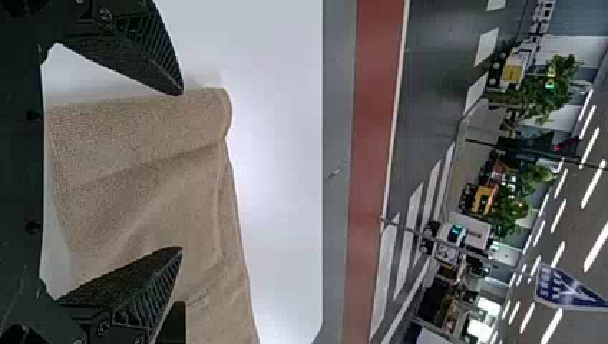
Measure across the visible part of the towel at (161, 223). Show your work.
Real size ~ 20.1 cm
Edges: (64, 235), (237, 215)
Apparent size = sqrt((237 - 64)**2 + (235 - 215)**2) = 174 px
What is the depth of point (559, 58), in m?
8.331
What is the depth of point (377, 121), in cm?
287.3
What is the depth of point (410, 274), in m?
6.273
